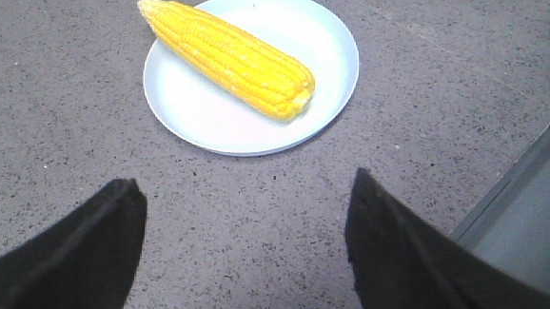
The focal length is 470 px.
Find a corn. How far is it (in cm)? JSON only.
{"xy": [261, 75], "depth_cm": 35.6}
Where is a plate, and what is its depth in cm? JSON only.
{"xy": [193, 106], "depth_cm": 39.3}
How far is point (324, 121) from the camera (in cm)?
36.4
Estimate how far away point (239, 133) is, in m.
0.37
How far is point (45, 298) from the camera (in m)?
0.07
